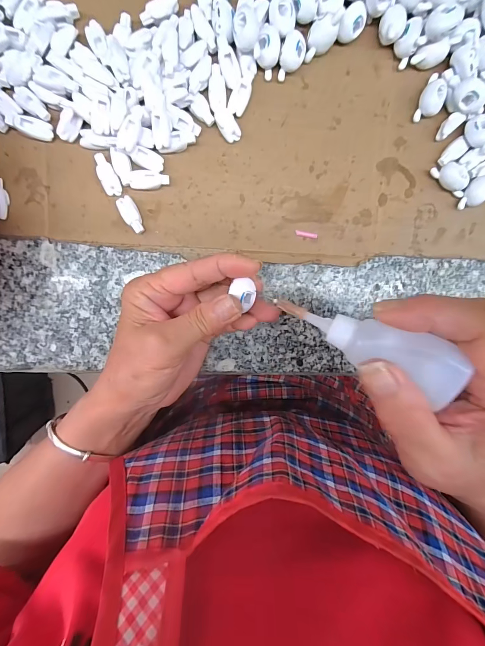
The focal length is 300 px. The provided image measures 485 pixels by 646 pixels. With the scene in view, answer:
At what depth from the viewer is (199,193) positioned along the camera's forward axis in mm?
239

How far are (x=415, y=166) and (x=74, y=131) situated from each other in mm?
264

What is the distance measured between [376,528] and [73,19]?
1.205 ft

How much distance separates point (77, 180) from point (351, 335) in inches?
8.97

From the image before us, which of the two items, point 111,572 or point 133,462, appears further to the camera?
point 133,462

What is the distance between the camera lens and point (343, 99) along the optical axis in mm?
237

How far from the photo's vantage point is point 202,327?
0.190 meters

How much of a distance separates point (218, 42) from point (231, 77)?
0.021 metres

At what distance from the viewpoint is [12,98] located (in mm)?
216

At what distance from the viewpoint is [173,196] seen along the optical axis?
237mm

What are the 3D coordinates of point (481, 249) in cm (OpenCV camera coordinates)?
(20.5, -6.3, 26.1)

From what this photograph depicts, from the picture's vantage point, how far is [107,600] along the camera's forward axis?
0.129 meters

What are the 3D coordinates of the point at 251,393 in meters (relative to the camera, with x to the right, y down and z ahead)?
(0.010, 0.074, 0.316)

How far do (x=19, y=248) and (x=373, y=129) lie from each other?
11.57 inches

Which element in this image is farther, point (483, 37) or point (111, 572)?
point (483, 37)

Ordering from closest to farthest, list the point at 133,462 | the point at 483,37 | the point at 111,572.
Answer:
the point at 111,572, the point at 133,462, the point at 483,37

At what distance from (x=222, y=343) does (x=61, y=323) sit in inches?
5.21

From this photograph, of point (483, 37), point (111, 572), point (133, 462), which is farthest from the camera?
point (483, 37)

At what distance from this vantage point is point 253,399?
0.315m

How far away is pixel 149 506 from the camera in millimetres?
166

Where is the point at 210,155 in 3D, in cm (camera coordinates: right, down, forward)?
(-2.5, -13.0, 23.6)

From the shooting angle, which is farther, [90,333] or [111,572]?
[90,333]

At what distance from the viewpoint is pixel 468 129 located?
0.235 metres
